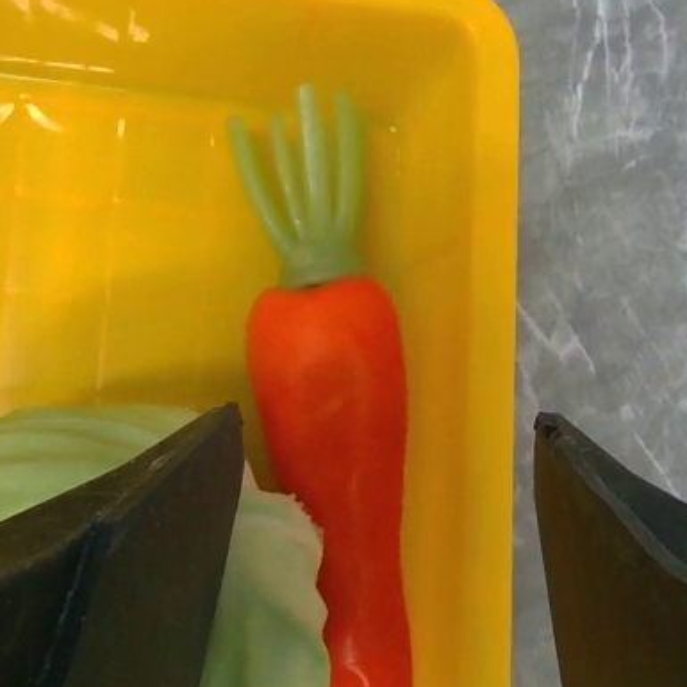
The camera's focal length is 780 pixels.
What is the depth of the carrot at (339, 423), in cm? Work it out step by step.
True size ≈ 3.6 cm
Edge pixels: (265, 433), (405, 415)
Size in pixels = √((405 - 265)² + (433 - 415)²) = 141 px
Depth = focal length · true size / size in pixels = 780 · 3.6 / 141 = 19.9 cm
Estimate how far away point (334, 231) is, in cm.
21.1
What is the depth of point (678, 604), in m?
0.067
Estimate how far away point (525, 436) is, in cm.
24.5
